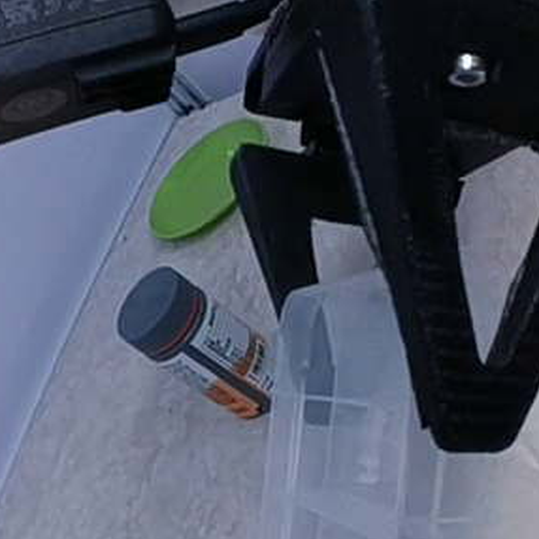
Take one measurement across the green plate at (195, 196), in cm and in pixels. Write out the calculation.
Actual size ≈ 15.0 cm
Opposite edges: (155, 234), (263, 126)
Apparent size = √((263 − 155)² + (234 − 126)²) = 153 px
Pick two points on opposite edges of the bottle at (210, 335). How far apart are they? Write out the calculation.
Actual size ≈ 4.9 cm
Opposite edges: (180, 378), (227, 312)
Apparent size = √((227 − 180)² + (378 − 312)²) = 81 px
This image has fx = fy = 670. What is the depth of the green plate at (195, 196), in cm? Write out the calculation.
Depth = focal length × actual size / apparent size = 670 × 15.0 / 153 = 65.7 cm
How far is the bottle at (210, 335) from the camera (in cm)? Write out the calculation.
Depth = focal length × actual size / apparent size = 670 × 4.9 / 81 = 40.5 cm
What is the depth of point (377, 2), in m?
0.096
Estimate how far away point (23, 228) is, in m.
0.697
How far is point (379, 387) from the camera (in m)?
0.133
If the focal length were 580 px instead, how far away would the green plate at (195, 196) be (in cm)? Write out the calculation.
Depth = focal length × actual size / apparent size = 580 × 15.0 / 153 = 56.9 cm
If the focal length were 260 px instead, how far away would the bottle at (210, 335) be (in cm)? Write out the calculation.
Depth = focal length × actual size / apparent size = 260 × 4.9 / 81 = 15.7 cm
